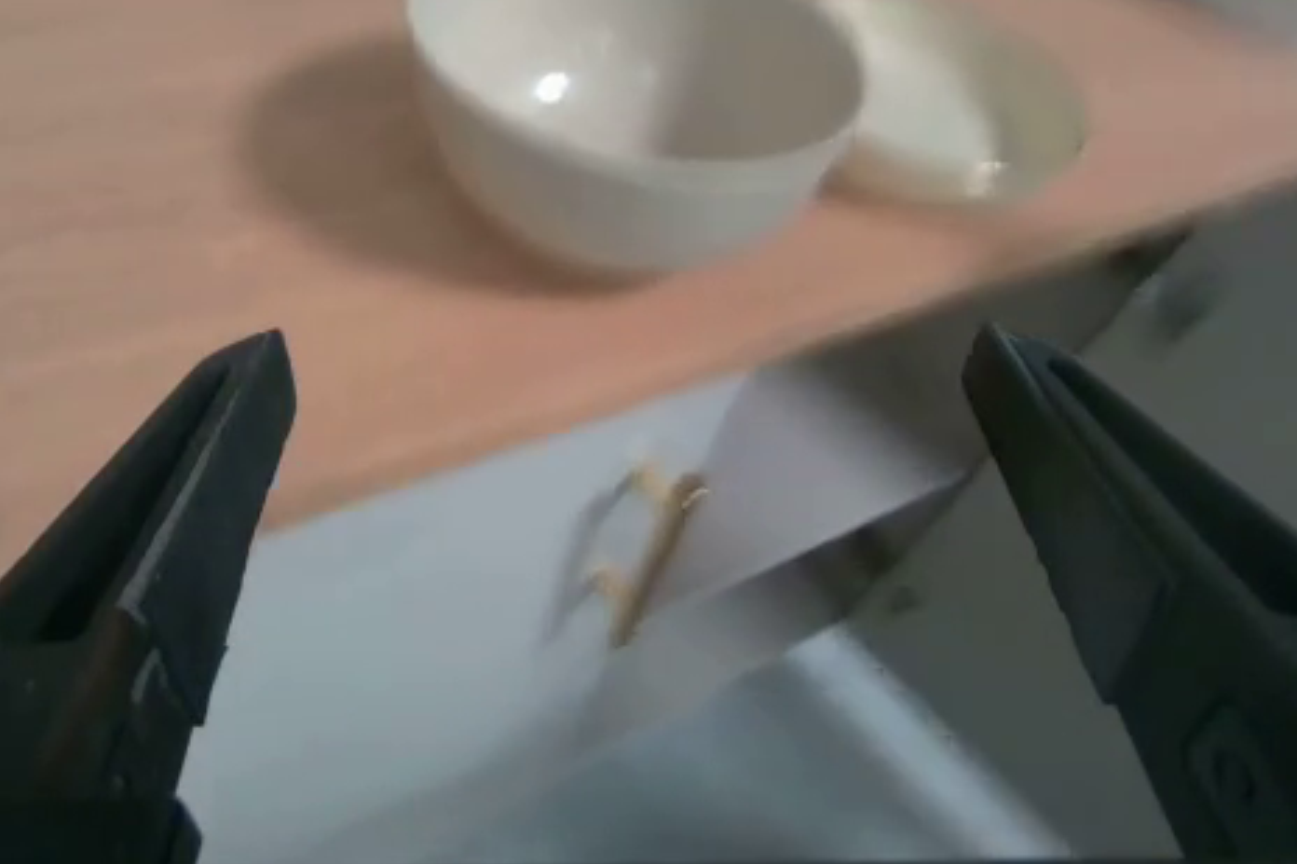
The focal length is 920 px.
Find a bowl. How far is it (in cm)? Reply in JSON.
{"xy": [641, 76], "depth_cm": 36.8}
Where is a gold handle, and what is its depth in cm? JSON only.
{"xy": [677, 496], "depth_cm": 44.6}
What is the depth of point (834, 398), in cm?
81.0
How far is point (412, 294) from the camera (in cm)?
29.0
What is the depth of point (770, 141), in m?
0.346
